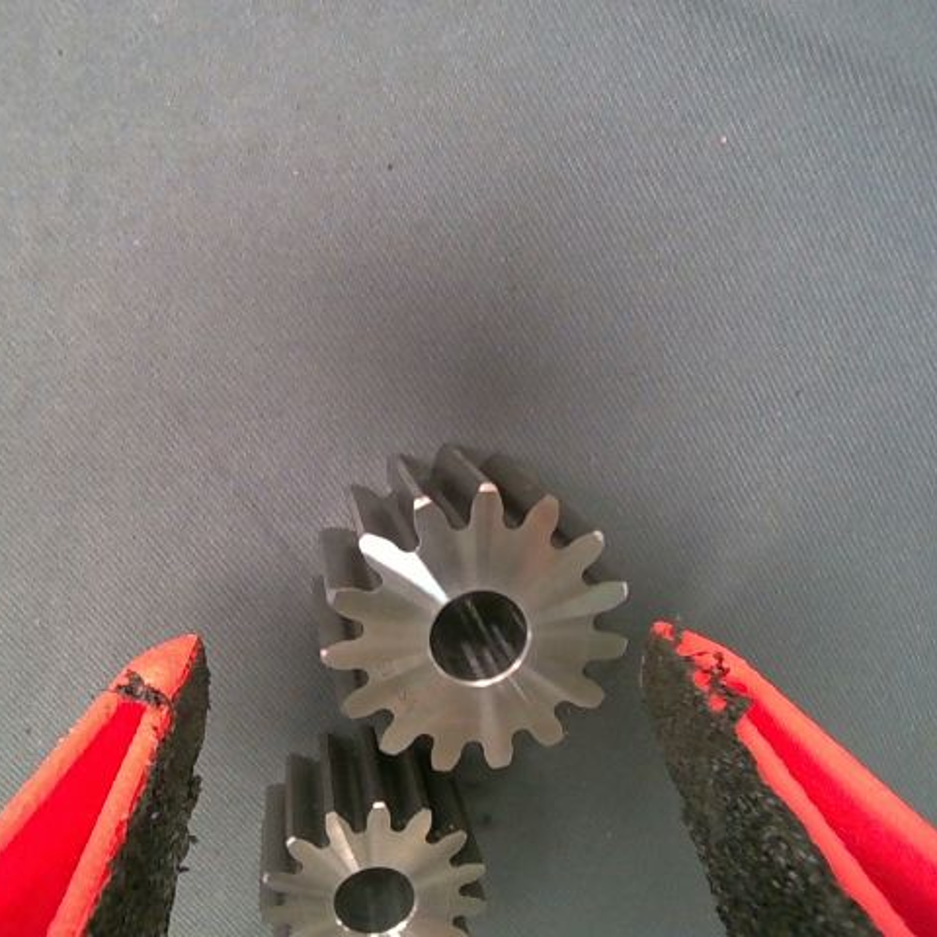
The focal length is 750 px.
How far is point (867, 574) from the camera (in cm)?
15.5
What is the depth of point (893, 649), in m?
0.159
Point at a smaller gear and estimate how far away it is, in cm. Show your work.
Pixel: (371, 854)
Opposite edges: (262, 832), (467, 832)
Apparent size = 467 − 262 = 205 px
Actual size ≈ 3.9 cm
Depth = focal length × actual size / apparent size = 750 × 3.9 / 205 = 14.3 cm
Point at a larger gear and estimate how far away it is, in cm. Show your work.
Pixel: (461, 633)
Opposite edges: (328, 608), (611, 608)
Apparent size = 611 − 328 = 283 px
Actual size ≈ 4.4 cm
Depth = focal length × actual size / apparent size = 750 × 4.4 / 283 = 11.7 cm
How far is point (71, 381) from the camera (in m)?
0.131
